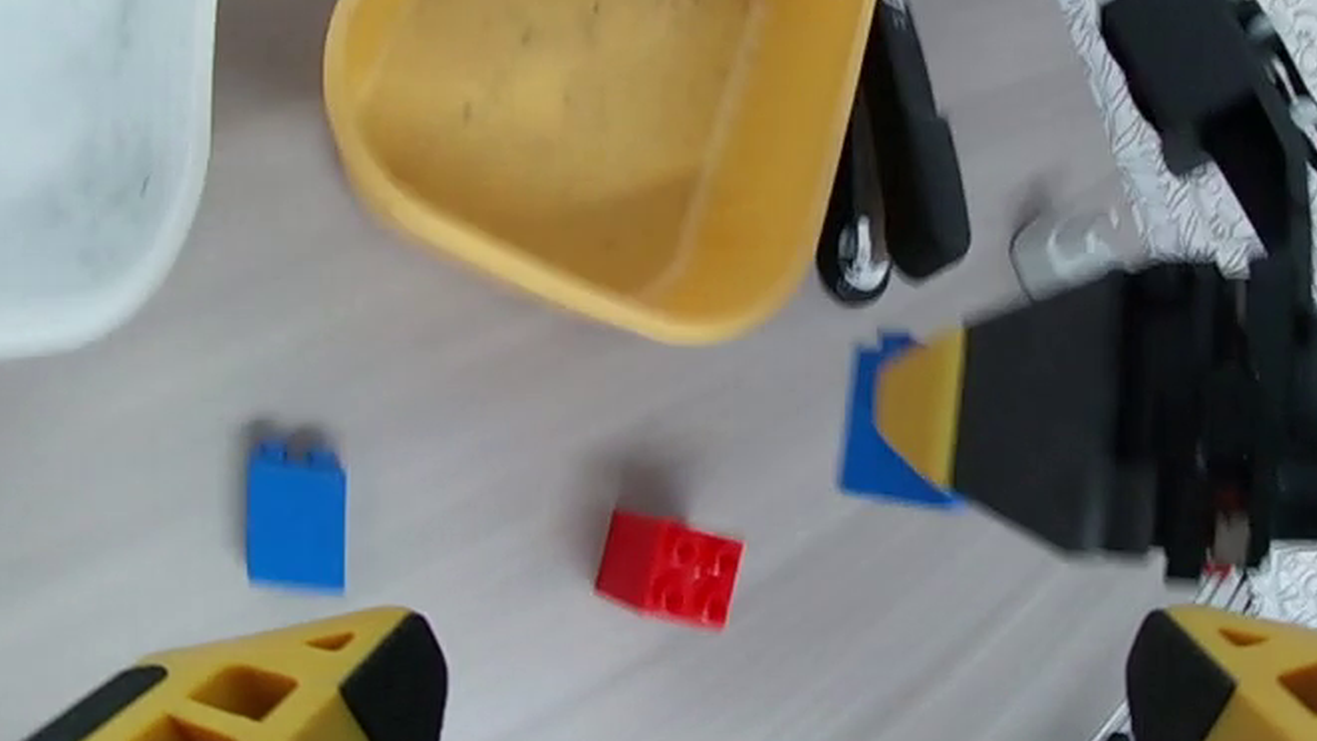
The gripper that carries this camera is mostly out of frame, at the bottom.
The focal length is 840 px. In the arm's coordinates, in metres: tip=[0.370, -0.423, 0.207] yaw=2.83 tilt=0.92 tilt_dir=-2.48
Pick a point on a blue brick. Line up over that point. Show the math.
Blue brick: pixel (293, 489)
Spot straight below the gripper: (404, 547)
Error right in the picture ≈ -0.039 m
Error up in the picture ≈ 0.016 m
Picture right, in the arm's axes = (cos(yaw), sin(yaw)) = (cos(2.83), sin(2.83)) = (-0.952, 0.307)
Picture up, in the arm's axes = (-sin(yaw), cos(yaw)) = (-0.307, -0.952)
Move = error right * picture right + error up * picture up = -0.039 * (-0.952, 0.307) + 0.016 * (-0.307, -0.952) = (0.032, -0.027) m
Target = tip + move = (0.370, -0.423) + (0.032, -0.027) = (0.402, -0.450) m
Distance to move = sqrt(0.032^2 + (-0.027)^2) = 0.042 m
Lined up before moving (within 0.02 m)? 0.042 >= 0.02, so no
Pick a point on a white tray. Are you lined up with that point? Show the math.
White tray: pixel (76, 186)
Spot straight below the gripper: (404, 547)
Error right in the picture ≈ -0.124 m
Error up in the picture ≈ 0.097 m
Picture right, in the arm's axes = (cos(yaw), sin(yaw)) = (cos(2.83), sin(2.83)) = (-0.952, 0.307)
Picture up, in the arm's axes = (-sin(yaw), cos(yaw)) = (-0.307, -0.952)
Move = error right * picture right + error up * picture up = -0.124 * (-0.952, 0.307) + 0.097 * (-0.307, -0.952) = (0.088, -0.130) m
Target = tip + move = (0.370, -0.423) + (0.088, -0.130) = (0.458, -0.553) m
Distance to move = sqrt(0.088^2 + (-0.130)^2) = 0.157 m
Lined up (within 0.02 m)? 0.157 >= 0.02, so no
